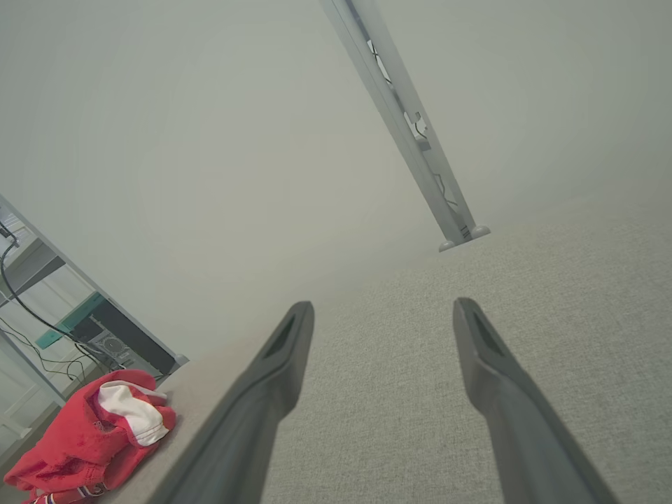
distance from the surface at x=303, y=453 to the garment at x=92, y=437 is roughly 28.1 cm
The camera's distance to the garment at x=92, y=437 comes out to 40.1 cm.
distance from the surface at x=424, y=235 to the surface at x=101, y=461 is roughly 63.3 cm
